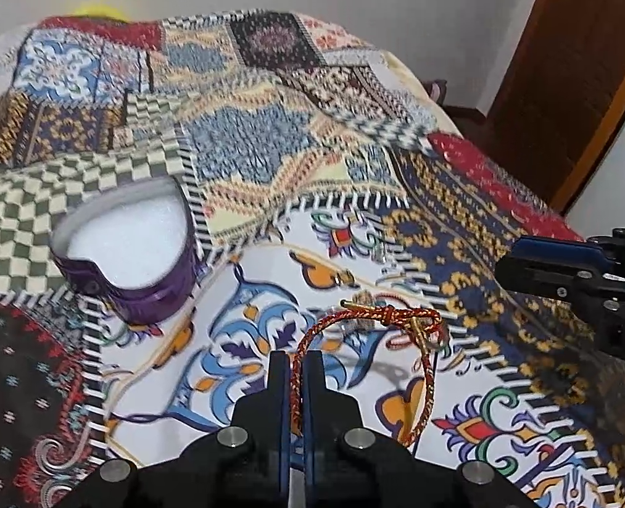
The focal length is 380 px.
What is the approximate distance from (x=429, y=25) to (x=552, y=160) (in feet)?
2.933

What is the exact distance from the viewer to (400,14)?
1.445m

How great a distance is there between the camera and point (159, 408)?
0.163 m

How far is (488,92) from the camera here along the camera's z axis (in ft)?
6.484

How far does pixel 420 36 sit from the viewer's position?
157.4 cm

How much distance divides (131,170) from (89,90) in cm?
24.7

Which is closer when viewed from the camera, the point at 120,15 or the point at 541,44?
the point at 120,15

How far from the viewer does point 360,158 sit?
1.000ft

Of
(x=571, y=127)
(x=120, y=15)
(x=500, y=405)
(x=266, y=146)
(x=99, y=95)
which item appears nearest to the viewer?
(x=500, y=405)

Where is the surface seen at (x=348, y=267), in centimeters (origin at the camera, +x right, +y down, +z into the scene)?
(2.1, 0.8, 22.1)

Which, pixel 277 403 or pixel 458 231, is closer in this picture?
pixel 277 403

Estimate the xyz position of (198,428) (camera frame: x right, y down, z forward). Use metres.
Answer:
(-0.048, 0.075, 0.145)

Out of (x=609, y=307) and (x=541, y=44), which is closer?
(x=609, y=307)

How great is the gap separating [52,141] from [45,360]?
0.291 metres

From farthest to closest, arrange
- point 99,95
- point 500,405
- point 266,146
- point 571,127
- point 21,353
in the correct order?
point 571,127 → point 99,95 → point 266,146 → point 21,353 → point 500,405

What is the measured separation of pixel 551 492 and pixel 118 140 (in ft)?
1.504

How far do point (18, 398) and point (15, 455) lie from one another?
3.4cm

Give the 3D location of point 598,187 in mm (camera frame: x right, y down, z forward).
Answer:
(941, -225, 974)

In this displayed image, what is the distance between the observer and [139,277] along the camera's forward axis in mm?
200

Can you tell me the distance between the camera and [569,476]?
0.355 ft

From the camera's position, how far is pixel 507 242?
285 millimetres

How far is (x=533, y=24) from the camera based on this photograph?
5.000ft

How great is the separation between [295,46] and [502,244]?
0.570 m
